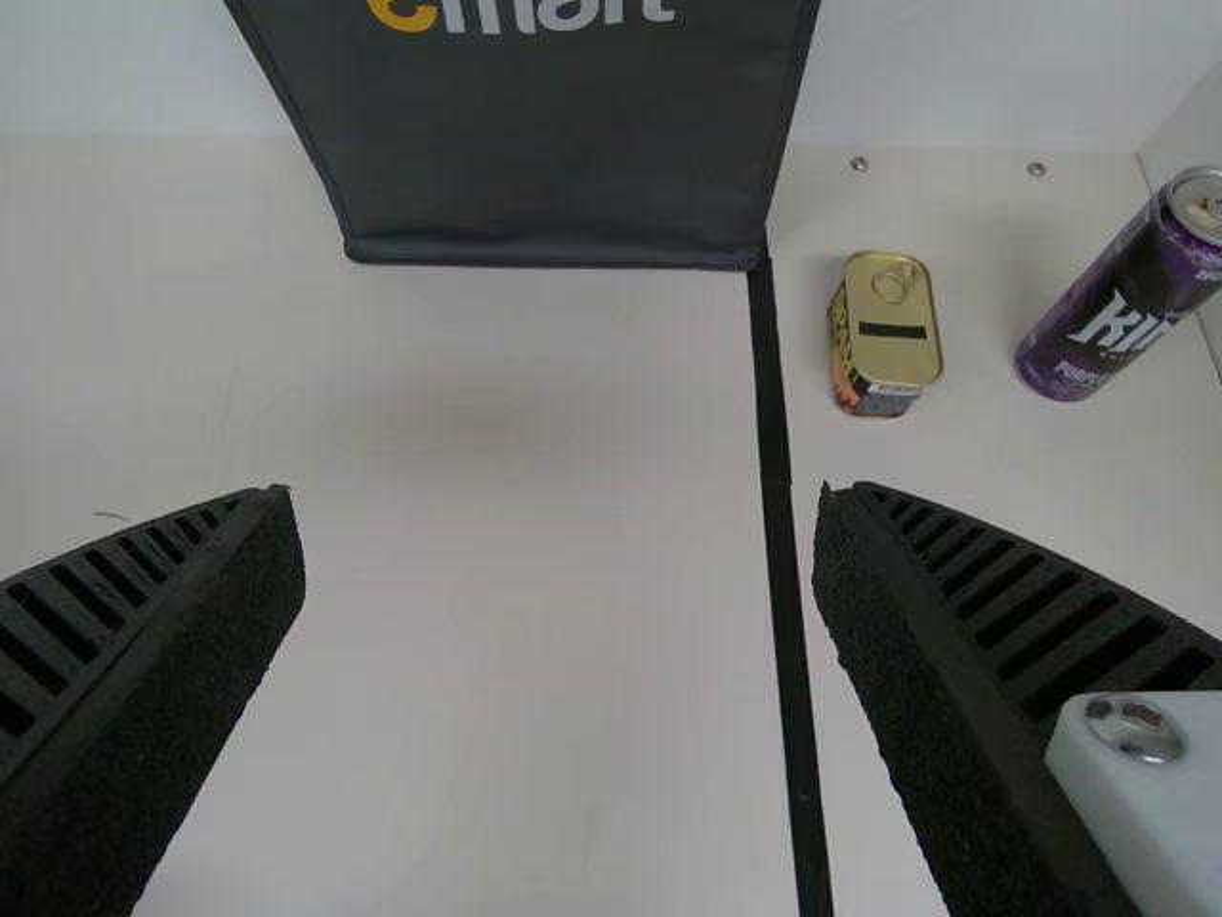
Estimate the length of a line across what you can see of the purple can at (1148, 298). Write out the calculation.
Actual size: about 5.6 cm
Opposite edges: (1100, 254), (1176, 324)
Size in the image = sqrt((1176 - 1100)^2 + (324 - 254)^2) = 103 px
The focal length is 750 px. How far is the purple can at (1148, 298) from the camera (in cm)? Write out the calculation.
Distance = focal length * actual size / size in the image = 750 * 5.6 / 103 = 40.8 cm
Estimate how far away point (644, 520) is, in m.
0.463
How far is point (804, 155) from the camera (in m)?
0.598
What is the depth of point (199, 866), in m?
0.379
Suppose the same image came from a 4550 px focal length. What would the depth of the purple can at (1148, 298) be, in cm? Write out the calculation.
Distance = focal length * actual size / size in the image = 4550 * 5.6 / 103 = 247.4 cm
